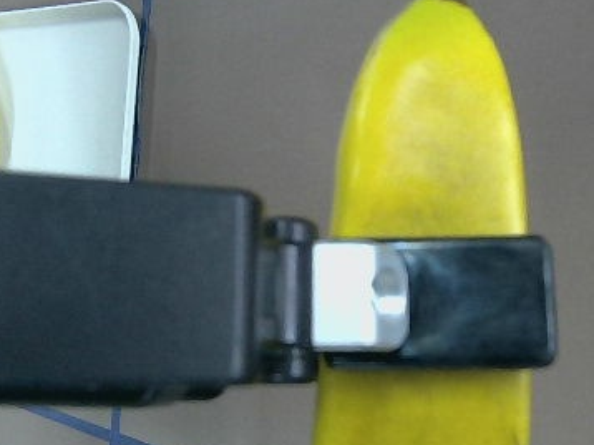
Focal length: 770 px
Please give distance of the point at <442, 440> from the point at <223, 321>. In centimeters, please.
5.6 centimeters

i need the depth for the point at <340, 29>
In centimeters, please.
49.4 centimeters

Which of these is closer to the viewer: the point at <161, 107> or the point at <442, 440>?
the point at <442, 440>

